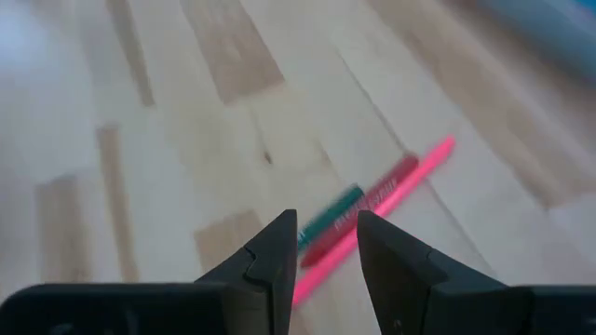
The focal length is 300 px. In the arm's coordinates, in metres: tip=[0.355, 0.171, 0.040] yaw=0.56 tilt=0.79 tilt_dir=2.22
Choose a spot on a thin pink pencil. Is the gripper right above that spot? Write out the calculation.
Thin pink pencil: pixel (402, 193)
Going straight down, the gripper lands at: (329, 248)
Error right in the image ~ 0.042 m
Error up in the image ~ 0.030 m
Image right, in the arm's axes = (cos(yaw), sin(yaw)) = (cos(0.56), sin(0.56)) = (0.847, 0.531)
Image up, in the arm's axes = (-sin(yaw), cos(yaw)) = (-0.531, 0.847)
Move = error right * image right + error up * image up = 0.042 * (0.847, 0.531) + 0.030 * (-0.531, 0.847) = (0.020, 0.048) m
New position = tip + move = (0.355, 0.171) + (0.020, 0.048) = (0.375, 0.219) m
Length of the move = sqrt(0.020**2 + 0.048**2) = 0.052 m
Lined up (within 0.02 m)? 0.052 >= 0.02, so no
